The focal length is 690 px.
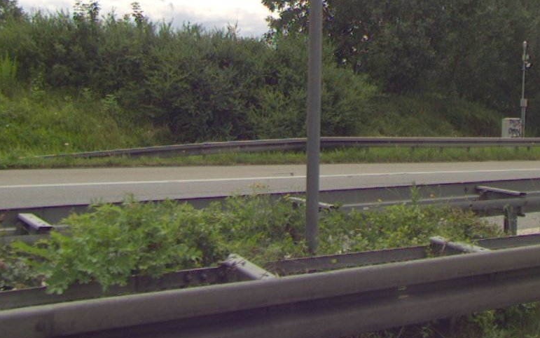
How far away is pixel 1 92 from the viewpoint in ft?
68.9

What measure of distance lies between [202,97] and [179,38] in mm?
2554

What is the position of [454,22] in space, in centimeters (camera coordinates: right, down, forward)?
(885, -676, 3313)

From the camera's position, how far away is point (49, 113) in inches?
830

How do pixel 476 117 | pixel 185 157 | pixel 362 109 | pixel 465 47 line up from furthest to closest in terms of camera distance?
1. pixel 465 47
2. pixel 476 117
3. pixel 362 109
4. pixel 185 157

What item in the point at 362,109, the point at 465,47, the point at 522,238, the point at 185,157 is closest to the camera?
the point at 522,238

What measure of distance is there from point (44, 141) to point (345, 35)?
18.7 meters

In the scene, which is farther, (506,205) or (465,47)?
(465,47)

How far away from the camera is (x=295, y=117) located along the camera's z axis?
24.6 m

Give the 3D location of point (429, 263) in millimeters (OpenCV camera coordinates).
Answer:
(770, 433, 3424)

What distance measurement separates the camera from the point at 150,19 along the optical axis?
2486cm

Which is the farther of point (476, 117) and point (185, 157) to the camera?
point (476, 117)

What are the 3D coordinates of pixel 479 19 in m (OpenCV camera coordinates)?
(9.94, -6.82, 32.89)

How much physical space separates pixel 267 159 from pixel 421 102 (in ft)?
53.5

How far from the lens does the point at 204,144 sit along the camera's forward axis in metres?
18.9

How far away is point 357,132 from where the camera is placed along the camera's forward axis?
26356 mm

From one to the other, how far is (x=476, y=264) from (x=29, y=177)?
10749 mm

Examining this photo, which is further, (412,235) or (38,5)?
(38,5)

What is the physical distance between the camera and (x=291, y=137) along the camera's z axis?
2043 cm

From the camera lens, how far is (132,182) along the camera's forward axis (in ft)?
40.2

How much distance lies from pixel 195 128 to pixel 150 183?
10.7 meters

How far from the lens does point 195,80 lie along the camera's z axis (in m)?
23.9

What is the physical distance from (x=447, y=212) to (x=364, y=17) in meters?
30.5
